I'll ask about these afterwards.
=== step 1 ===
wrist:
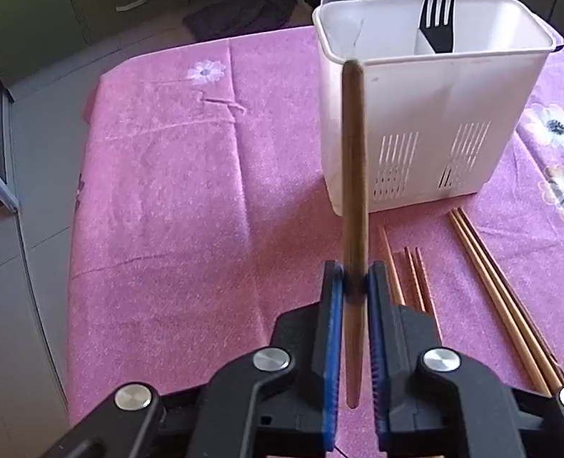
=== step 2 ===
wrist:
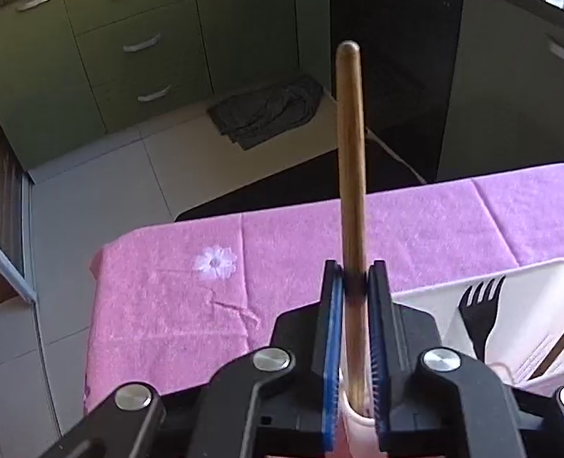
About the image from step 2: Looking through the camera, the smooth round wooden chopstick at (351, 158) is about 0.112 metres away.
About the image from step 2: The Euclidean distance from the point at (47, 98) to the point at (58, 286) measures 0.688 metres.
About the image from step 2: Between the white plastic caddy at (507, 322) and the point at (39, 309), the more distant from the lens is the point at (39, 309).
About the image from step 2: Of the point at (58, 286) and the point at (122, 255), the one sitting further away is the point at (58, 286).
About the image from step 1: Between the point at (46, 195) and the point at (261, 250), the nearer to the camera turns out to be the point at (261, 250).
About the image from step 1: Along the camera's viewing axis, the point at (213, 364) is 0.295 metres out.
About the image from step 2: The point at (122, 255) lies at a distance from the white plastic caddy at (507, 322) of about 0.376 metres.
